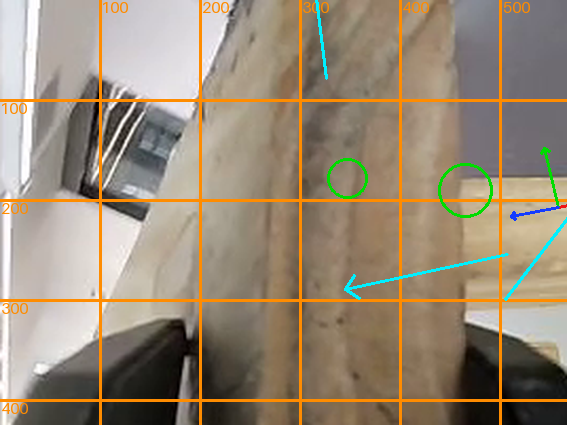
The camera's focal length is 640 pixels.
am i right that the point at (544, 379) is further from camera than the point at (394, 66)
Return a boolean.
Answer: False
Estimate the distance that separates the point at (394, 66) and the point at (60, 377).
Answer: 61 millimetres.
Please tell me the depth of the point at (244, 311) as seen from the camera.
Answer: 76 millimetres.
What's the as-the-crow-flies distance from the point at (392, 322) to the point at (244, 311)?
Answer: 18 millimetres.
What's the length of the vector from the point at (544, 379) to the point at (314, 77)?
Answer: 50 millimetres.
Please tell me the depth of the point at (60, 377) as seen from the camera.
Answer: 71 millimetres.
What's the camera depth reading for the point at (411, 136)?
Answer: 89 millimetres.
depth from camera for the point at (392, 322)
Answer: 75 millimetres.
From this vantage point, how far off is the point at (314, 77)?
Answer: 90 millimetres.
